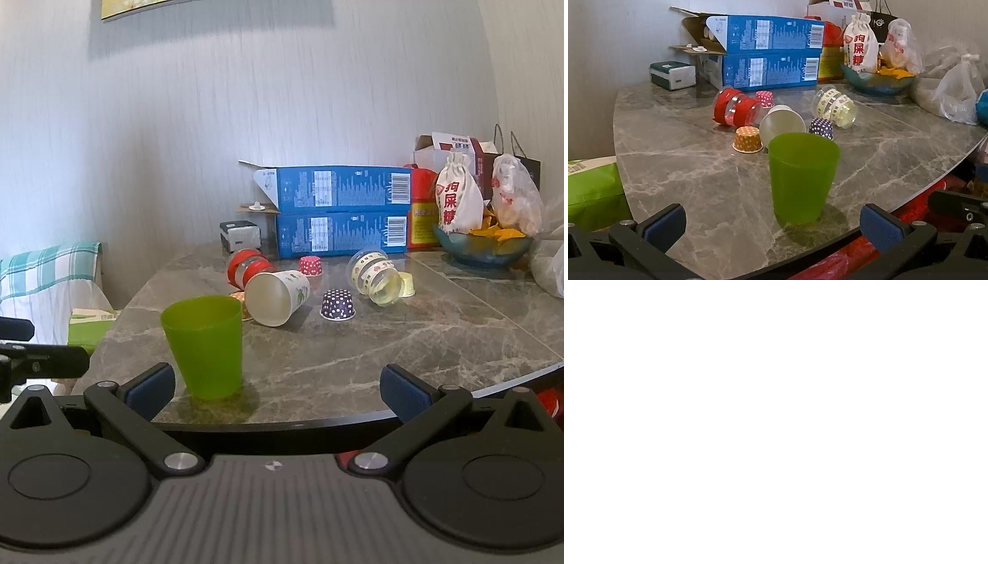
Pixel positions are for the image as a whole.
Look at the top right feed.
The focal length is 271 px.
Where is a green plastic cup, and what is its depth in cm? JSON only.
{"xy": [801, 177], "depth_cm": 24.7}
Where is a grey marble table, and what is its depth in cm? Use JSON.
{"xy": [686, 156], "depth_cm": 40.1}
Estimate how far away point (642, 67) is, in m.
0.762
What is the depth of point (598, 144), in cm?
76.9
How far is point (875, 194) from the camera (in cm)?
33.5
